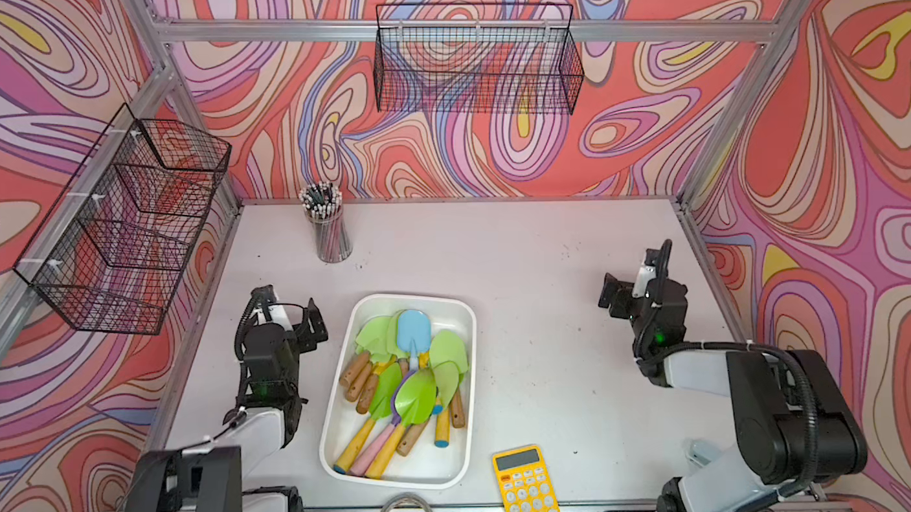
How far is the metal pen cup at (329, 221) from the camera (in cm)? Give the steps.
Endpoints: (315, 181), (343, 261)
Physical size ≈ 19.5 cm
Apparent size = sqrt((343 - 315)^2 + (261 - 181)^2) = 85 px
Focal length ≈ 470 px
Distance = focal length * physical size / apparent size = 470 * 19.5 / 85 = 107.8 cm
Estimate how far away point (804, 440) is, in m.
0.435
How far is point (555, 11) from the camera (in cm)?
90.8
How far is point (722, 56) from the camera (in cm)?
97.3
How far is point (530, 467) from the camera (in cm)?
80.5
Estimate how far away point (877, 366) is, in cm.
72.4
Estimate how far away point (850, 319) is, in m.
0.770
